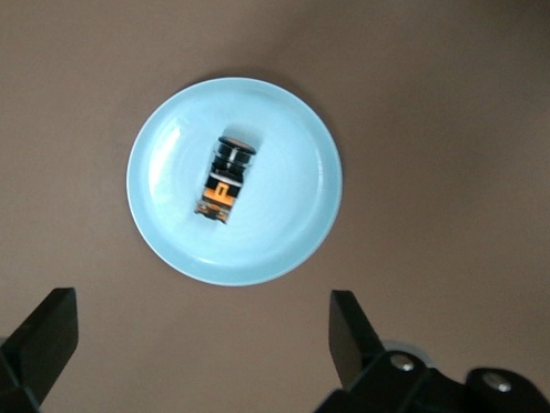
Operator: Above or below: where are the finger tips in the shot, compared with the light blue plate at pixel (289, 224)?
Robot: below
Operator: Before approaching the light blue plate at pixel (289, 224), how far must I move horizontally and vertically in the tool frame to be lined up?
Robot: right 6.4 cm and down 2.4 cm
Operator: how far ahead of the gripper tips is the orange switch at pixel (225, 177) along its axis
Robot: 18.9 cm
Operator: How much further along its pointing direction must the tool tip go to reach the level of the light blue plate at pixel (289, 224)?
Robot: 22.6 cm
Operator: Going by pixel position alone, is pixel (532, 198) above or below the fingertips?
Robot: above
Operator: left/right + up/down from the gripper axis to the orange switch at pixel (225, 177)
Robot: right 0.6 cm and up 2.5 cm
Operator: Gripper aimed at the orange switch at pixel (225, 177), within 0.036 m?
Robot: yes
